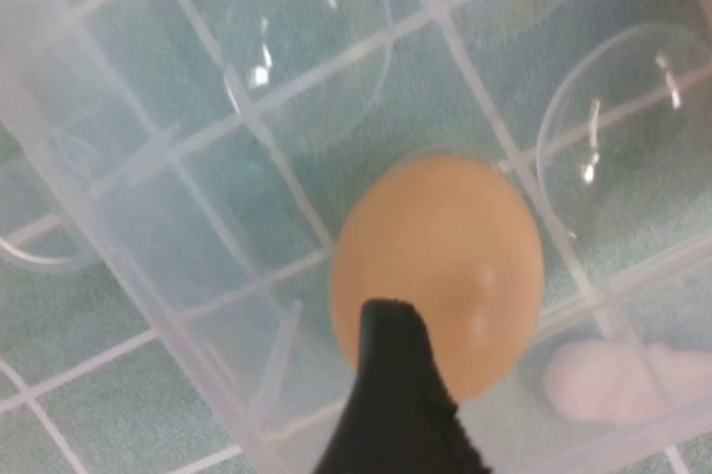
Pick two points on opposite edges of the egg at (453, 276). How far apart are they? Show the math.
Actual size ≈ 4.1 cm
Endpoints: (341, 236), (540, 307)
Apparent size = sqrt((540 - 341)^2 + (307 - 236)^2) = 211 px
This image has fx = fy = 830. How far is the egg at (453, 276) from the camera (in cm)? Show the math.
Distance from the camera = focal length * actual size / apparent size = 830 * 4.1 / 211 = 16.1 cm
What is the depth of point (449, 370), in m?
0.158
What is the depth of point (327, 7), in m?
0.181
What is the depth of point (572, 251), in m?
0.194
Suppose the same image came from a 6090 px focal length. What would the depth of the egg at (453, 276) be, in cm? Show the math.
Distance from the camera = focal length * actual size / apparent size = 6090 * 4.1 / 211 = 118.3 cm
